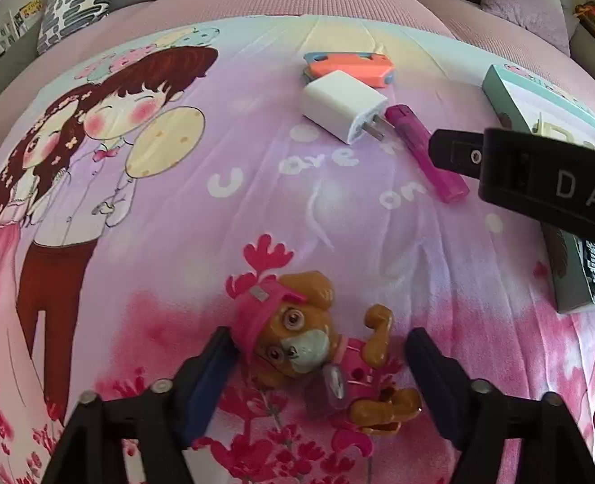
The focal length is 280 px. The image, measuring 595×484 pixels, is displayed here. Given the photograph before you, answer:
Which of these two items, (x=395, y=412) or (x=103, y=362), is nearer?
(x=395, y=412)

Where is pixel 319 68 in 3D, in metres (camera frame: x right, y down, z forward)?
(0.013, -0.126, 0.172)

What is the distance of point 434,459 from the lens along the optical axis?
0.09 metres

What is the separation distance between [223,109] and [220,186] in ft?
0.23

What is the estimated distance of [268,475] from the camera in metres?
0.09

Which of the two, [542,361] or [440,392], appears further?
[542,361]

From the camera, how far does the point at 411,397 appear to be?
85 mm

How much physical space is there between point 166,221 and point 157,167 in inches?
1.82

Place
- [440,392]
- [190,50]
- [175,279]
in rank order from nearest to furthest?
[440,392], [175,279], [190,50]

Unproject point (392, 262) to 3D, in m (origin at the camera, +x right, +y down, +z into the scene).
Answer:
(0.047, 0.010, 0.130)

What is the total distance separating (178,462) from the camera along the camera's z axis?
0.04 m

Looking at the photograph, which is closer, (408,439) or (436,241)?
(408,439)

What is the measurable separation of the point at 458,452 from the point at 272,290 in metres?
0.12

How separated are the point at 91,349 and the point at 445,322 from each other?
7.27 inches

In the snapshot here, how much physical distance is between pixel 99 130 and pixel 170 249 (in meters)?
0.15

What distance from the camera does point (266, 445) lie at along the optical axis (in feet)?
0.31

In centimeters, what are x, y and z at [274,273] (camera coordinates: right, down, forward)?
(-1.1, 1.5, 12.8)

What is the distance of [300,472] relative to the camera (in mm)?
87

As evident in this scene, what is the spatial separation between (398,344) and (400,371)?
1.3 centimetres

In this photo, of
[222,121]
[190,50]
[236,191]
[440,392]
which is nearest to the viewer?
[440,392]

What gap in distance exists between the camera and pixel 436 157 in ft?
0.35

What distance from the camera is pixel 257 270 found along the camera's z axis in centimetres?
12.9

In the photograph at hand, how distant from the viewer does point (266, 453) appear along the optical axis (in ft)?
0.30
